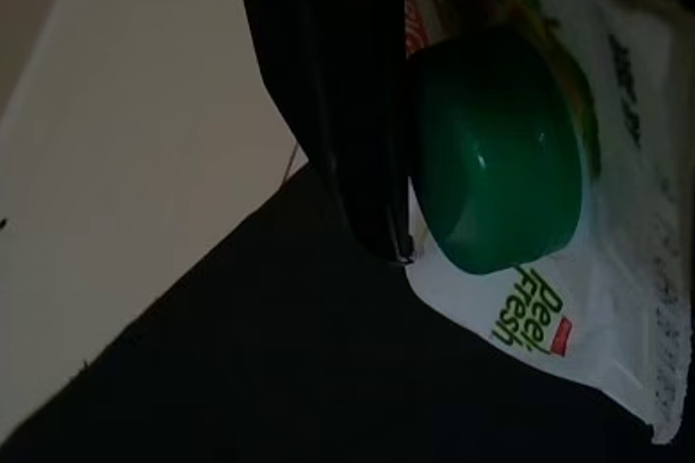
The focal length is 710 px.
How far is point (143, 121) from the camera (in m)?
0.813
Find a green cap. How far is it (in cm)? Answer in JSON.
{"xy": [496, 148], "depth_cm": 7.5}
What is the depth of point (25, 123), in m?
0.836
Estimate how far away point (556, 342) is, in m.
0.118
